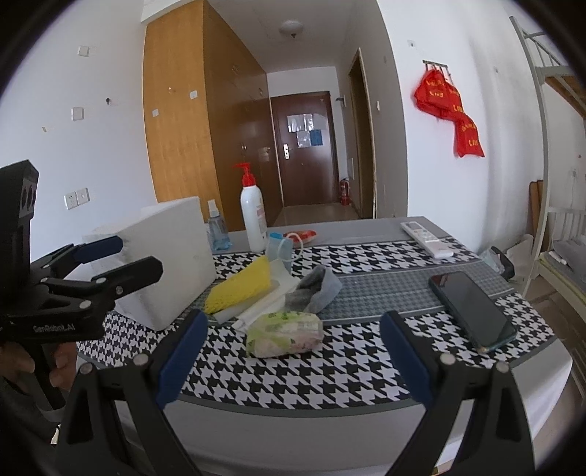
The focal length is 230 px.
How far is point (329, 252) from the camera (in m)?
0.461
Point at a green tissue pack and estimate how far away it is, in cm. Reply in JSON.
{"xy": [284, 333], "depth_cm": 22.8}
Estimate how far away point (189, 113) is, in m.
1.259
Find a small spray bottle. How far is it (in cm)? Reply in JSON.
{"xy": [216, 230], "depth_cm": 52.5}
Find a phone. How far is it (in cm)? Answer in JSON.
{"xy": [472, 307], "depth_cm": 22.3}
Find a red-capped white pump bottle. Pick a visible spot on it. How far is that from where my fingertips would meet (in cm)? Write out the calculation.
Where the fingertips would meet: at (295, 311), depth ≈ 12.9 cm
Red-capped white pump bottle: at (253, 216), depth ≈ 47.0 cm
Forward = object depth - fingertip depth = 47.0 - 12.9 = 34.1 cm
Right of the fingertips ≈ -8.6 cm
Down from the fingertips ≈ -10.6 cm
Distance = sqrt(forward^2 + right^2 + down^2) = sqrt(34.1^2 + (-8.6)^2 + (-10.6)^2) = 36.7 cm
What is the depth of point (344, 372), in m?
0.201
